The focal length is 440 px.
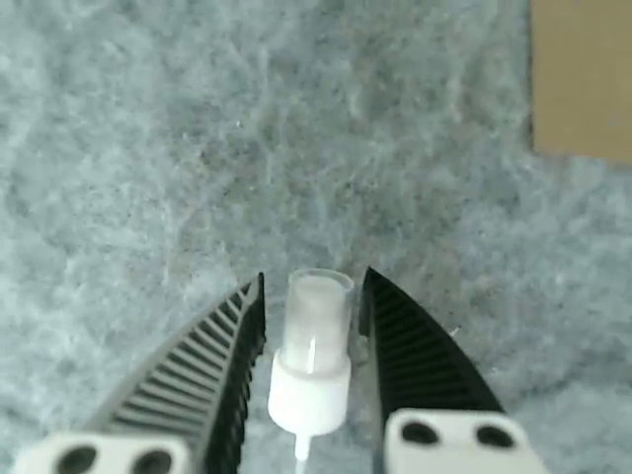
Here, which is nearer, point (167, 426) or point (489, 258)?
point (167, 426)

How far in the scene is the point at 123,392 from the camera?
8.7 cm

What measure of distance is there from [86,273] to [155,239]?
2.3 cm

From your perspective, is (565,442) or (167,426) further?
(565,442)

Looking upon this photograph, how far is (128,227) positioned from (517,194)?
0.351 feet

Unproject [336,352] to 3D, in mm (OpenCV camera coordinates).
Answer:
(6, 30, 120)

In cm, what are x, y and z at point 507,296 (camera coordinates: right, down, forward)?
(5.5, 1.6, 12.8)

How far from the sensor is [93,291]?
0.421ft

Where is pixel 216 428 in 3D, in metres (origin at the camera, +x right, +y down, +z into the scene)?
(-0.018, 0.034, 0.081)

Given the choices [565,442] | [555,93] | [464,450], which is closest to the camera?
[464,450]

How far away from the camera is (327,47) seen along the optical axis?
112 millimetres

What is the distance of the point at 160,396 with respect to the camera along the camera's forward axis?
86 millimetres

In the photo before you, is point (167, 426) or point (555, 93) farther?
point (555, 93)

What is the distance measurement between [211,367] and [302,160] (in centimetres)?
5.7

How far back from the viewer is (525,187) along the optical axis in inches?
4.75

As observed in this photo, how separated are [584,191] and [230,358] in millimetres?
102

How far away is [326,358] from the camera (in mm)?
119

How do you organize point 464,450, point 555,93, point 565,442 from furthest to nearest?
point 565,442
point 555,93
point 464,450

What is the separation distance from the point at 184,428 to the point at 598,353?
0.120 meters

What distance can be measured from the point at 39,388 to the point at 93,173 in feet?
0.229

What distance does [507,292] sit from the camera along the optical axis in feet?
0.421

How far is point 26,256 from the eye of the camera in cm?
12.6

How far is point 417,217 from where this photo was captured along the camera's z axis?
0.403 feet
